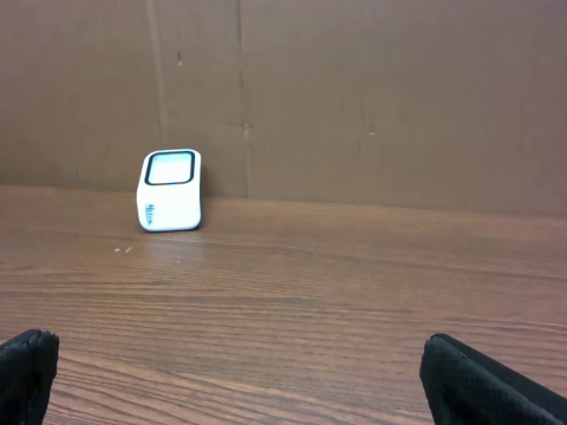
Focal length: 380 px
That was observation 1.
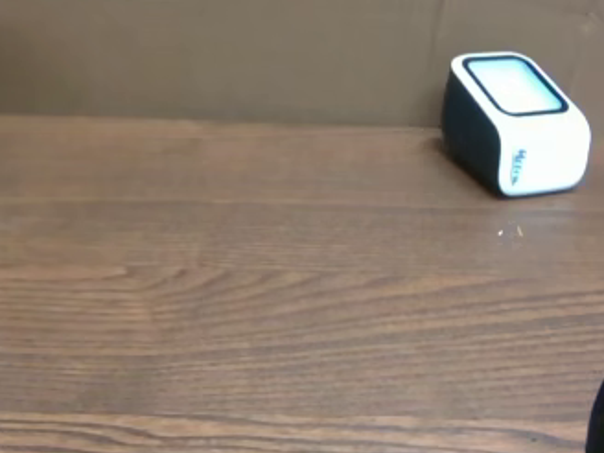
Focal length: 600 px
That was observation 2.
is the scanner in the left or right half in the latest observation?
Right
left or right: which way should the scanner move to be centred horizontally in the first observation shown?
Right
